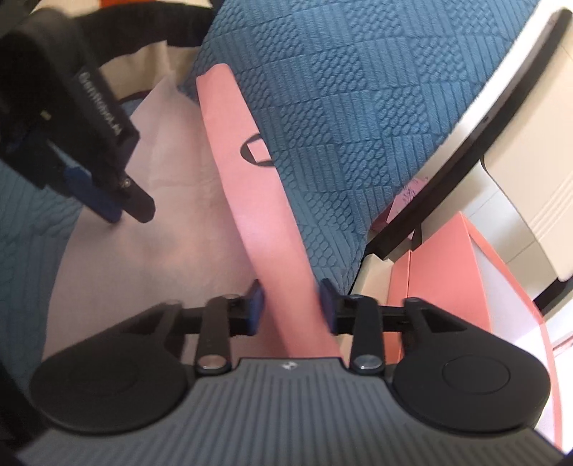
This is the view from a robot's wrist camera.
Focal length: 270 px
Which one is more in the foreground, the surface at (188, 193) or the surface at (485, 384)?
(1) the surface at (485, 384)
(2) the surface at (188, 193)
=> (1)
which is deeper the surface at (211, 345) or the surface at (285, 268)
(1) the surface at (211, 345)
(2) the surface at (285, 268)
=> (2)
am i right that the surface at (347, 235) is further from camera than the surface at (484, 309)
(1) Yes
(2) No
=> (1)
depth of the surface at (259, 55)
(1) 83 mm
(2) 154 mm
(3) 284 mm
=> (3)
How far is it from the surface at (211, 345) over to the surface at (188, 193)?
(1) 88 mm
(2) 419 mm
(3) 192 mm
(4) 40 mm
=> (3)
